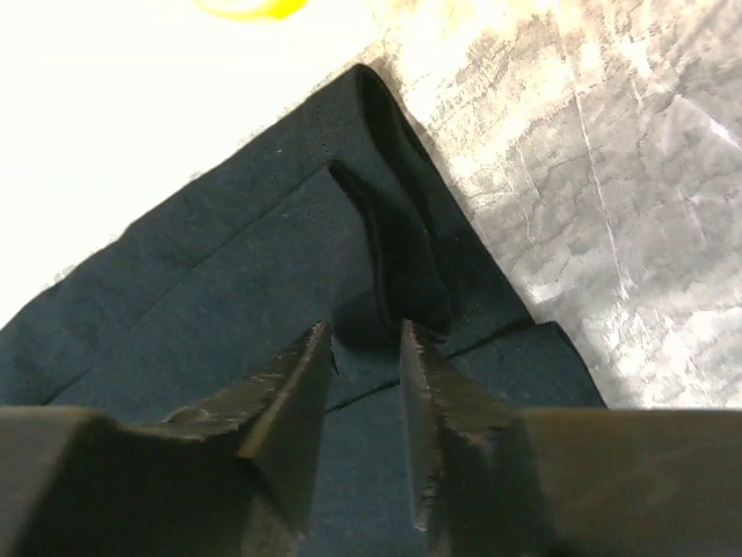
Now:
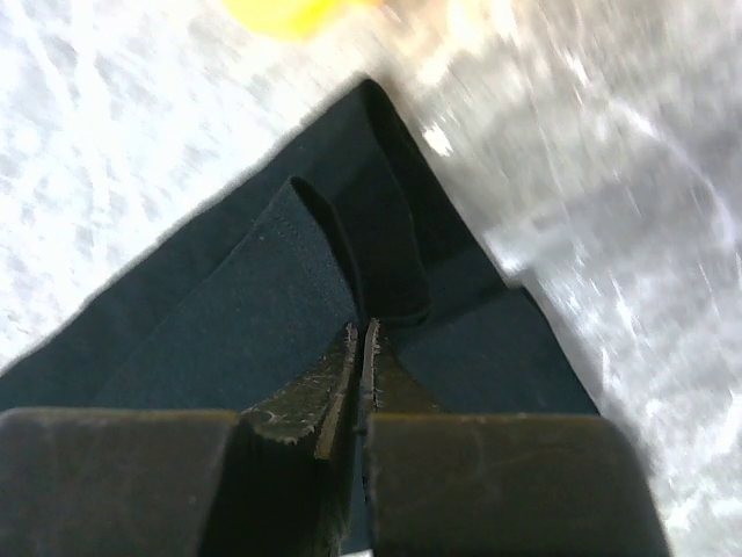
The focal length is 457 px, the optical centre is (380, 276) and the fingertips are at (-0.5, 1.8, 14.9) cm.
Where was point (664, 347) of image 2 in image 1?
[720, 390]
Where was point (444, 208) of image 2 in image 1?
[460, 226]
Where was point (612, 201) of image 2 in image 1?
[670, 223]
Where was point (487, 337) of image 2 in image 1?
[510, 374]
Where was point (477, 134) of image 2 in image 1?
[502, 137]
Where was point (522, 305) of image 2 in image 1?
[552, 341]
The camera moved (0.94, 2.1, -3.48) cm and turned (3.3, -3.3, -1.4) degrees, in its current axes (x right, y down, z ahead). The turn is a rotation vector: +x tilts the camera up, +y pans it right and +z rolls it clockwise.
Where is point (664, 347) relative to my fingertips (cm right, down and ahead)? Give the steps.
In image 1: (720, 390)
Lens distortion: small
Without the rotation = (720, 390) rotated by (-3.3, 3.3, 1.4) degrees = (766, 434)
Shift in x = 766 − 664 = 102 px
Pixels from centre = 766 − 380 = 386 px
Depth = (focal length × move right − pixels from centre × move ahead) ÷ shift = (457 × 0.94 − 386 × (-3.48)) ÷ 102 = (429.58 − (-1343.28)) ÷ 102 = 1772.86 ÷ 102 = 17.4 cm
Right of the camera ≈ 11.0 cm
Down from the camera ≈ 2.8 cm
Offset = (right, down, depth) − fingertips = (11.0, 2.8, 17.4) − (-0.5, 1.8, 14.9) = (11.5, 1.0, 2.5) cm
If I closed now, would that point be between the fingertips? no
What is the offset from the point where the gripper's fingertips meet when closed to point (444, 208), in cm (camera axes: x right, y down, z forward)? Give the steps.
In image 1: (460, 226)
Lens distortion: small
Without the rotation = (460, 226) rotated by (-3.3, 3.3, 1.4) degrees = (488, 254)
Shift in y = 254 − 208 = 46 px
Pixels from centre = 254 − 276 = -22 px
Depth = (focal length × move down − pixels from centre × move ahead) ÷ shift = (457 × 2.1 − (-22) × (-3.48)) ÷ 46 = (959.7 − 76.56) ÷ 46 = 883.14 ÷ 46 = 19.2 cm
Right of the camera = (x − centre x) × depth ÷ focal length = (444 − 380) × 19.2 ÷ 457 = 2.7 cm
Down from the camera = (y − centre y) × depth ÷ focal length = (208 − 276) × 19.2 ÷ 457 = -2.9 cm
Offset = (right, down, depth) − fingertips = (2.7, -2.9, 19.2) − (-0.5, 1.8, 14.9) = (3.2, -4.7, 4.3) cm
If I closed now, would that point be between the fingertips? no
